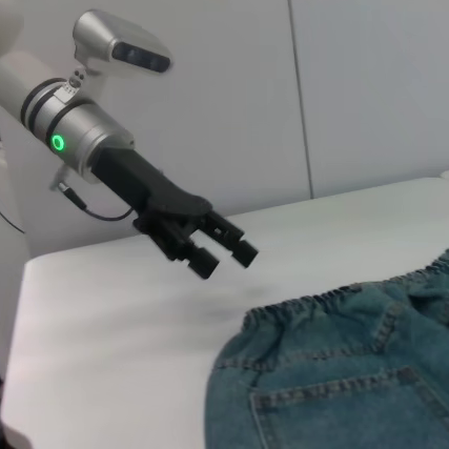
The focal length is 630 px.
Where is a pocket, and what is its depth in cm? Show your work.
Pixel: (388, 409)
Edge pixels: (252, 408), (447, 408)
Apparent size = 447 − 252 = 195 px
Physical size ≈ 12.9 cm
Depth = focal length × physical size ÷ apparent size = 630 × 12.9 ÷ 195 = 41.7 cm
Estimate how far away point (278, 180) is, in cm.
93.2
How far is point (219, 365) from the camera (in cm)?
48.8
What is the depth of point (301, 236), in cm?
78.4
